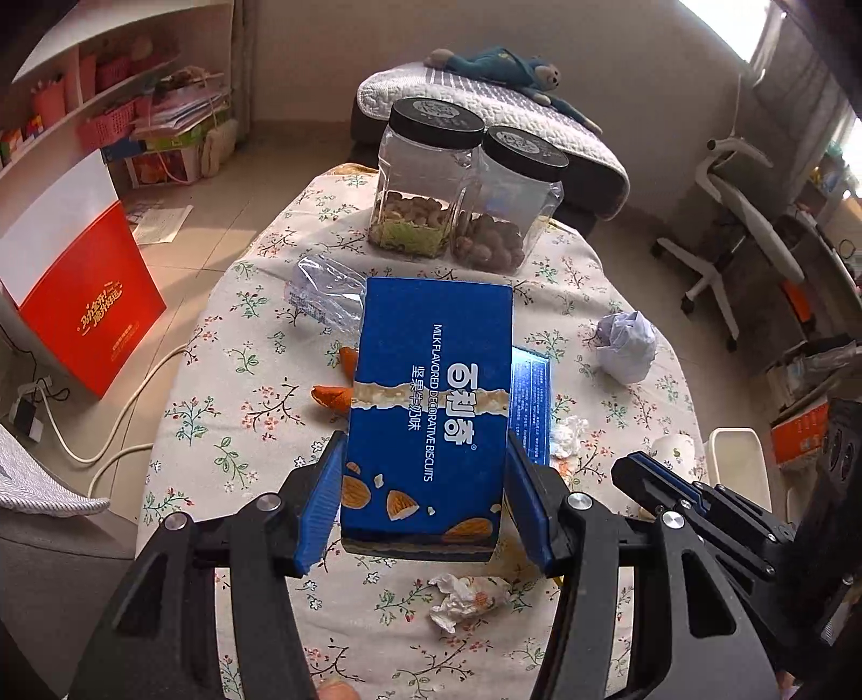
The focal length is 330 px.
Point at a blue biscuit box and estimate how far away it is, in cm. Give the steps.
Pixel: (429, 412)
Edge pixels: (350, 413), (506, 425)
Size in pixels = sqrt((506 - 350)**2 + (425 - 413)**2) = 156 px
Actual size ~ 5.2 cm
Distance from the camera = focal length * actual size / size in pixels = 330 * 5.2 / 156 = 11.0 cm
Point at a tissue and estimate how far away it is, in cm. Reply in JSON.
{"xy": [626, 336], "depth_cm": 30.1}
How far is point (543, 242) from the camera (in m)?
0.437
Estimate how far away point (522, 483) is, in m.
0.088
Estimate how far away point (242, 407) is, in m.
0.241
